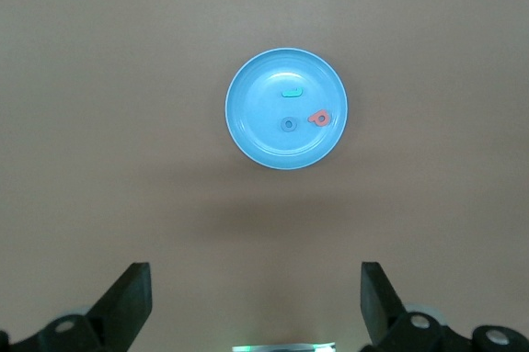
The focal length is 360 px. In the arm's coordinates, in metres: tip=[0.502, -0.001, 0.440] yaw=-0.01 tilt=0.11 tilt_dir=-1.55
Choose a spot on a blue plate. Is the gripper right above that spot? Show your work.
Blue plate: at (286, 99)
Spot straight below the gripper: (272, 120)
Error right in the picture ≈ 0.025 m
Error up in the picture ≈ 0.034 m
Picture right, in the arm's axes = (cos(yaw), sin(yaw)) = (cos(-0.01), sin(-0.01)) = (1.000, -0.010)
Picture up, in the arm's axes = (-sin(yaw), cos(yaw)) = (0.010, 1.000)
Move = error right × picture right + error up × picture up = 0.025 × (1.000, -0.010) + 0.034 × (0.010, 1.000) = (0.025, 0.034) m
New position = tip + move = (0.502, -0.001) + (0.025, 0.034) = (0.527, 0.033) m
Distance to move = √(0.025² + 0.034²) = 0.042 m
Lined up (within 0.02 m)? 0.042 ≥ 0.02, so no
